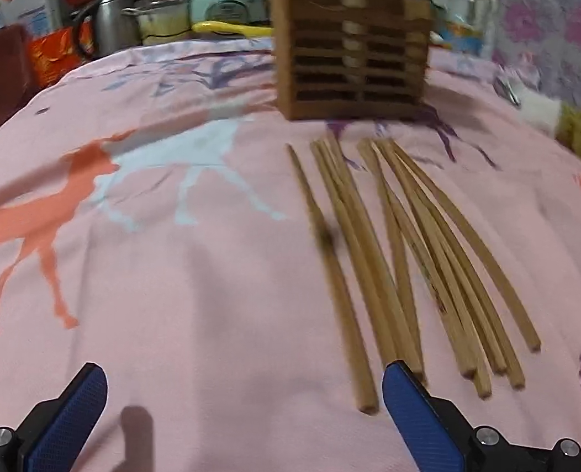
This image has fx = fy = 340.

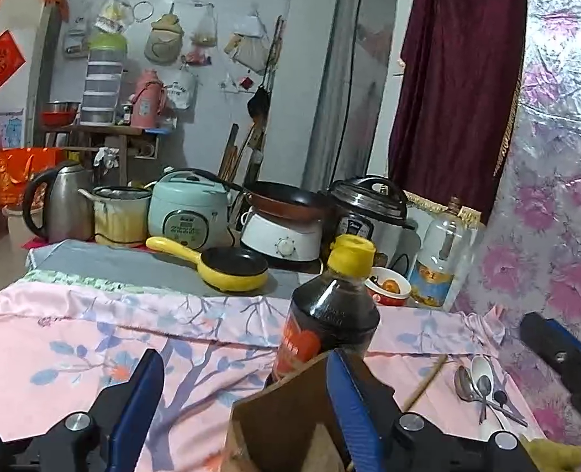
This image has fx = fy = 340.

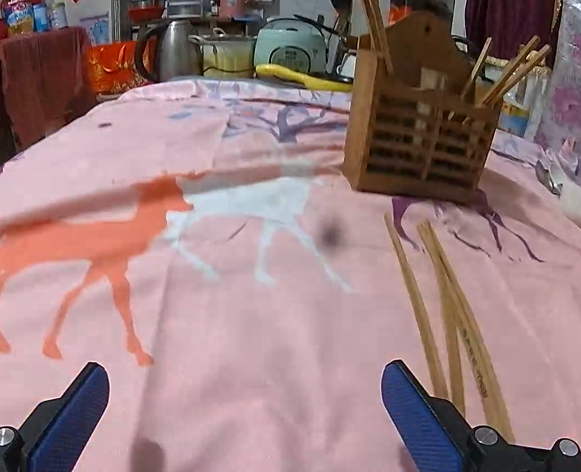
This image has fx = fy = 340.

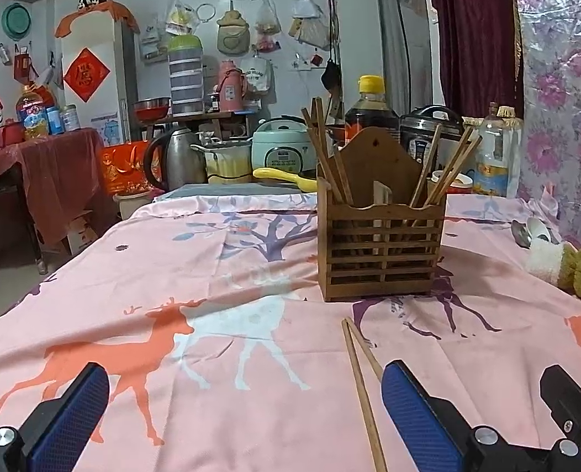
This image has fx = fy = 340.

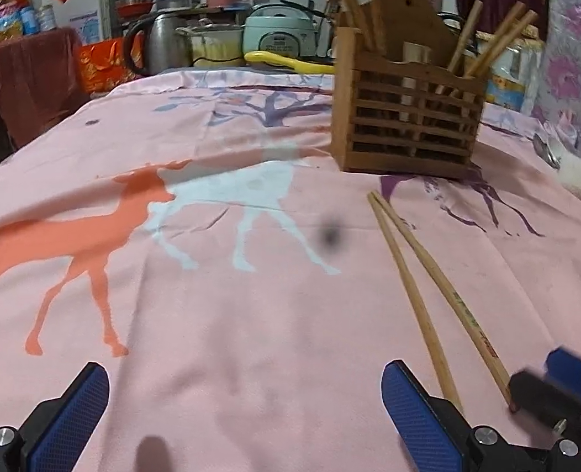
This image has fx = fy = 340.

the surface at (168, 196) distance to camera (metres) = 0.262
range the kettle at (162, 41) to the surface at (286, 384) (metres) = 1.048
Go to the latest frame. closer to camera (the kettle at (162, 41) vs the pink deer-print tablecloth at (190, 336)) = pink deer-print tablecloth
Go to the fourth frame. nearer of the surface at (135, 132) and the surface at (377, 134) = surface at (377, 134)
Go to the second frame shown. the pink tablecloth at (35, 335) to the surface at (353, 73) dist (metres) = 2.380
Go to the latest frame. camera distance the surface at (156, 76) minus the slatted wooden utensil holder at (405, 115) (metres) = 0.306
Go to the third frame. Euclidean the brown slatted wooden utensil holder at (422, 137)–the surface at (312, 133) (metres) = 0.187
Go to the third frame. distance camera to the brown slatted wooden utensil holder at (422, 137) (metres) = 0.303
